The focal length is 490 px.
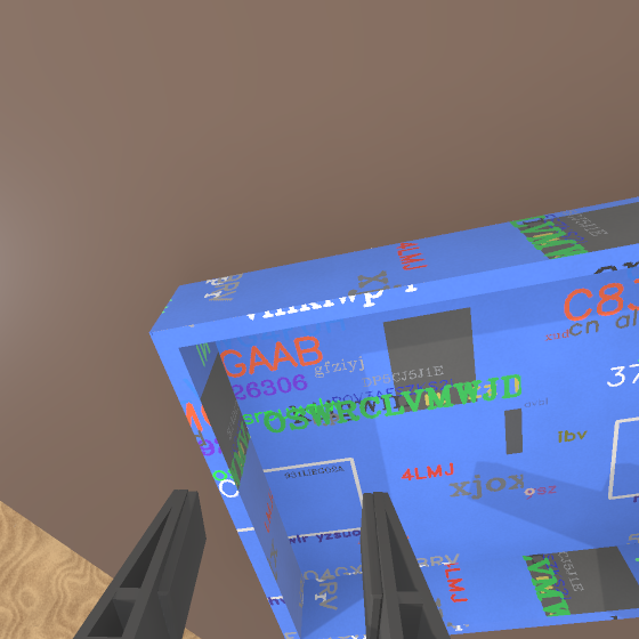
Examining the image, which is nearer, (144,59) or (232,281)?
(144,59)

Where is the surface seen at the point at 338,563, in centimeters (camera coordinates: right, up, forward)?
(0.7, -9.2, 18.5)

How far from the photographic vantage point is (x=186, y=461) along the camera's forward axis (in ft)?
0.544

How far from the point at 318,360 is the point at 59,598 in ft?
1.823

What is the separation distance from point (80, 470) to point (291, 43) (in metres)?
0.149

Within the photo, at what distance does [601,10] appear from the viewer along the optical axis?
0.101 m

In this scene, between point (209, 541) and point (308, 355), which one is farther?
point (209, 541)

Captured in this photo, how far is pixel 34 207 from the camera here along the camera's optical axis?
124 mm

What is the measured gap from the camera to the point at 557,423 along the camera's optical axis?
15.0cm

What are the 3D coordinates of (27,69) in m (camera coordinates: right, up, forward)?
(-0.065, 0.056, 0.109)

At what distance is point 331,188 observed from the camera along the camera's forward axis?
12.0cm

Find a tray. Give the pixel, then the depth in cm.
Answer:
[429,418], 15.0 cm

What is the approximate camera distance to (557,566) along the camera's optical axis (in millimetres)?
174

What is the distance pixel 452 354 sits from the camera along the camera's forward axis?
0.139m

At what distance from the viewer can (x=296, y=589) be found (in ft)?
0.581

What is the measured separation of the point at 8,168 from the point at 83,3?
1.69 inches

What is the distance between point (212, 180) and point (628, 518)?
175mm

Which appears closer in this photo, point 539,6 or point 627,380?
point 539,6
